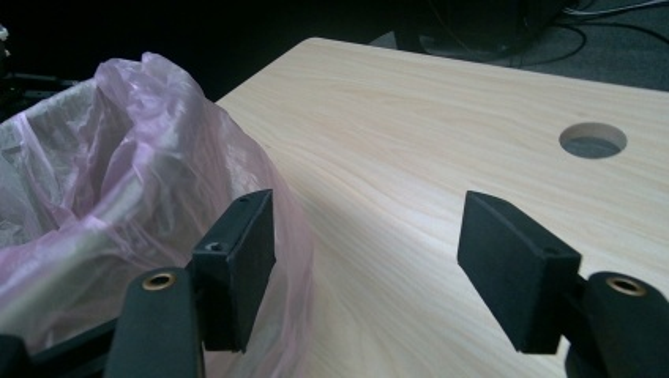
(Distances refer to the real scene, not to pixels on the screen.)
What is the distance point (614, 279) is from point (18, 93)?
46.4 centimetres

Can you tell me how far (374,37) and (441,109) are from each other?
1254 mm

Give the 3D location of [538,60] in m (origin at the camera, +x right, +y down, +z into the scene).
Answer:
(0.865, -0.546, 1.429)

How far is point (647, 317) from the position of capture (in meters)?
0.056

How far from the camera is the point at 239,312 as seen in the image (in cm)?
7.2

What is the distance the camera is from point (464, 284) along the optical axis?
0.858 feet

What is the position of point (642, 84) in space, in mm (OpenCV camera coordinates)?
(1067, -365, 1171)

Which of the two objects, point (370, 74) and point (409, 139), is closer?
point (409, 139)

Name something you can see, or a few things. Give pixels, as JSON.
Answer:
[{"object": "bag", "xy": [119, 181]}]

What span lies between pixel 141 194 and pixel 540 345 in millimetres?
124

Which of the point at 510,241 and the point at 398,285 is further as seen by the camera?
the point at 398,285

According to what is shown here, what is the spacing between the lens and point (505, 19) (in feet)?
4.552

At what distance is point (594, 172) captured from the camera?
287 millimetres

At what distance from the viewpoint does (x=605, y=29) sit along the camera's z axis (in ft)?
4.689

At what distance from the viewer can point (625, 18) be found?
4.710ft

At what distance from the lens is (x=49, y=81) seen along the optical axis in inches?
14.36

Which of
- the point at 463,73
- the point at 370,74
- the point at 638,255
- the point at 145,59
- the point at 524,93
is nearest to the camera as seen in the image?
the point at 145,59

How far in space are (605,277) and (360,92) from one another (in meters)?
0.453
